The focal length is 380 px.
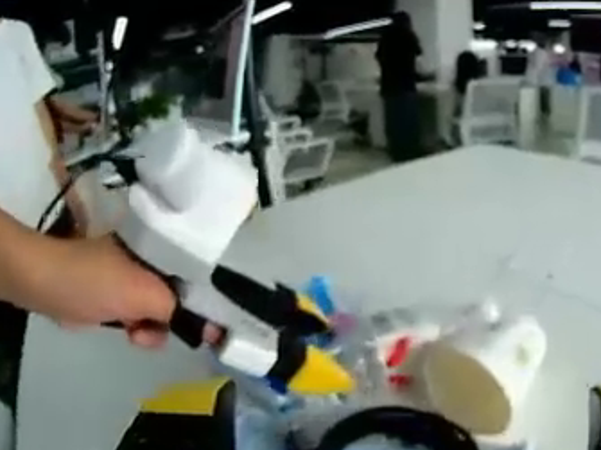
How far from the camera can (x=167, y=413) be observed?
8.9 centimetres

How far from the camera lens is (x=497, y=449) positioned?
0.193m

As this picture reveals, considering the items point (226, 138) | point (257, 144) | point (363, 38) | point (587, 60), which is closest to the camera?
point (226, 138)

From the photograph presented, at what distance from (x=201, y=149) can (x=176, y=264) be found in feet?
0.201

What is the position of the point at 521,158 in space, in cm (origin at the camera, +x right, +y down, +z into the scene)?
(54.3, -17.0, 82.3)

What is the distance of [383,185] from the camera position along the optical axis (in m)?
0.755

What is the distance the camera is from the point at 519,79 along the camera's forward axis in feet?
8.395

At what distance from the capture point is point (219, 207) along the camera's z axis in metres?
0.197

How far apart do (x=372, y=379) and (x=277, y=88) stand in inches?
193.09

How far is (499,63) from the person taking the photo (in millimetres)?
2941

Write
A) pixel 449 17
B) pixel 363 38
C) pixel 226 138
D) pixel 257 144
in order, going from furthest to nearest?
pixel 363 38
pixel 449 17
pixel 257 144
pixel 226 138

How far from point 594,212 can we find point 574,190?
114mm

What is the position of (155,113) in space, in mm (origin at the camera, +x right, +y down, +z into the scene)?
(-1220, -863, 2840)

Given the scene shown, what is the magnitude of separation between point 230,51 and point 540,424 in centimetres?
71.8

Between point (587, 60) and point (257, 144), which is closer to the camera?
point (257, 144)

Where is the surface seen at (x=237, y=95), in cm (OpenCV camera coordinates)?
(-11.4, -21.3, 61.2)

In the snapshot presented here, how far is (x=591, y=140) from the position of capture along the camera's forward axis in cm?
151.9

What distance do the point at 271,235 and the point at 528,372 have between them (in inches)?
17.54

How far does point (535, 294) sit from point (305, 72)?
4913 millimetres

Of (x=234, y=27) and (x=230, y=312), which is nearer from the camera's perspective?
(x=230, y=312)

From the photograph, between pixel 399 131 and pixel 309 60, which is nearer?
pixel 399 131

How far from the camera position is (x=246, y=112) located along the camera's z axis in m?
0.791

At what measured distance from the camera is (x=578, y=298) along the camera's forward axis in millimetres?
314
